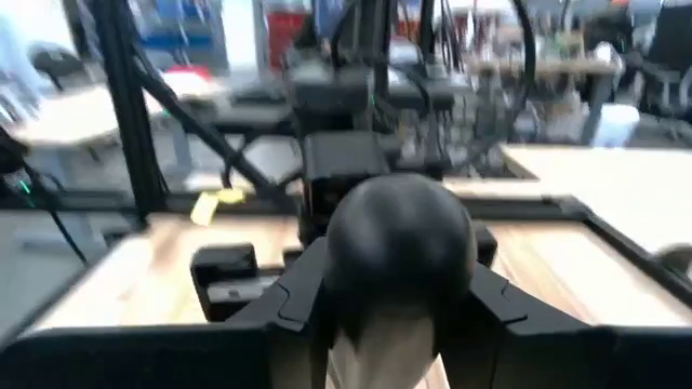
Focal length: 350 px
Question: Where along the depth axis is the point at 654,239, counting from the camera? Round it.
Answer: about 58 cm

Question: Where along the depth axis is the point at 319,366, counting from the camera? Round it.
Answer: about 7 cm

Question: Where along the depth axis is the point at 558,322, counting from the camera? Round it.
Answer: about 6 cm

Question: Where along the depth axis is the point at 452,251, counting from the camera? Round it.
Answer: about 7 cm

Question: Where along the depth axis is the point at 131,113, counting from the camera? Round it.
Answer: about 50 cm

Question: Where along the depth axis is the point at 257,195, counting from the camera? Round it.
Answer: about 62 cm

